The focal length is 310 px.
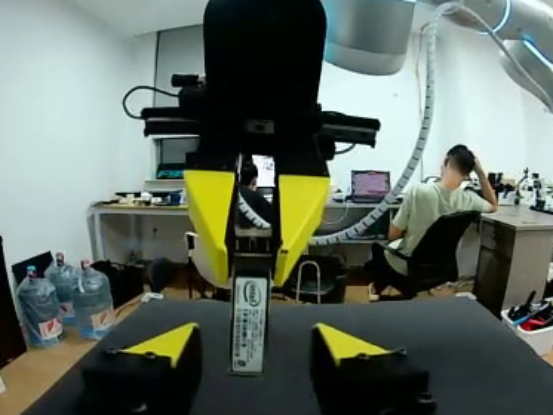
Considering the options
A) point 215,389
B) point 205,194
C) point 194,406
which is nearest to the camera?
point 205,194

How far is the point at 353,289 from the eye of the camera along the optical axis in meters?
2.616

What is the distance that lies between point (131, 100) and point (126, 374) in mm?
3436

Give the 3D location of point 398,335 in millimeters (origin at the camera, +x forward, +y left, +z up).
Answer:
(448, -199, -206)

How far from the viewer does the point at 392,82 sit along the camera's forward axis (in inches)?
110.83

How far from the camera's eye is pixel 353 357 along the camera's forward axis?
94 millimetres

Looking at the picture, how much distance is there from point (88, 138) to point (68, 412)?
269.4 cm

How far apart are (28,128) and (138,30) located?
5.707 ft

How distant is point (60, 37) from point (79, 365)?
2614mm

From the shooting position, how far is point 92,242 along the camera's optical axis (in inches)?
97.69

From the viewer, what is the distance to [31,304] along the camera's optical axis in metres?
1.330

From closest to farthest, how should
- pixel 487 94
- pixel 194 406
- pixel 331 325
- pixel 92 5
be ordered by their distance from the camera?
pixel 194 406 < pixel 331 325 < pixel 92 5 < pixel 487 94

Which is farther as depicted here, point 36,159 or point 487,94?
point 487,94

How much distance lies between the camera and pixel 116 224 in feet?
9.401

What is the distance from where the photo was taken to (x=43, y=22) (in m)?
1.566

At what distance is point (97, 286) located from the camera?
160.7 cm

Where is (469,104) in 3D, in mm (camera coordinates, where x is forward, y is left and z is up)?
(2633, -1991, 1047)

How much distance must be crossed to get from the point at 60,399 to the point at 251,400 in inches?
9.30

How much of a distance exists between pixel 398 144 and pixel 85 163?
2939mm

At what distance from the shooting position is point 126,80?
283.7 cm

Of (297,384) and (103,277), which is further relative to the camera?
(103,277)

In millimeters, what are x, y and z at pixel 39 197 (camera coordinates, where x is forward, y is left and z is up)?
(1822, 1747, 76)

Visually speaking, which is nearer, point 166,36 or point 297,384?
point 297,384
